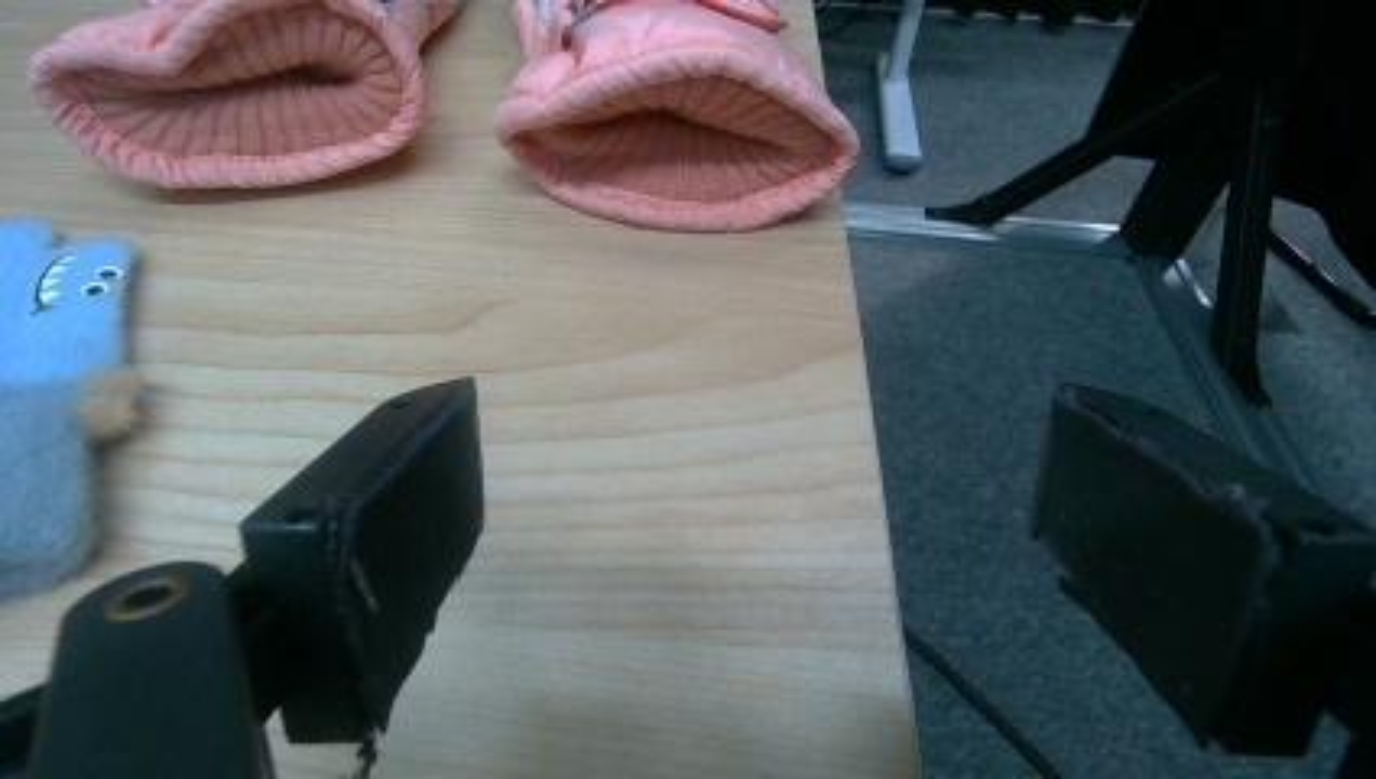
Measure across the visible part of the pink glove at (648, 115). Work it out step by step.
Physical size ≈ 9.3 cm
Edge pixels: (498, 115), (838, 115)
Apparent size = 838 − 498 = 340 px
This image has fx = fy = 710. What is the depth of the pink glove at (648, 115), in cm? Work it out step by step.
Depth = focal length × physical size / apparent size = 710 × 9.3 / 340 = 19.4 cm
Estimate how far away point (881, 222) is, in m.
1.284
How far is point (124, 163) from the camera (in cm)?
19.8
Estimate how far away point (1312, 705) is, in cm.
6.3
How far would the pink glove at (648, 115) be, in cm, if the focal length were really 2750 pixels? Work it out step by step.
Depth = focal length × physical size / apparent size = 2750 × 9.3 / 340 = 75.2 cm
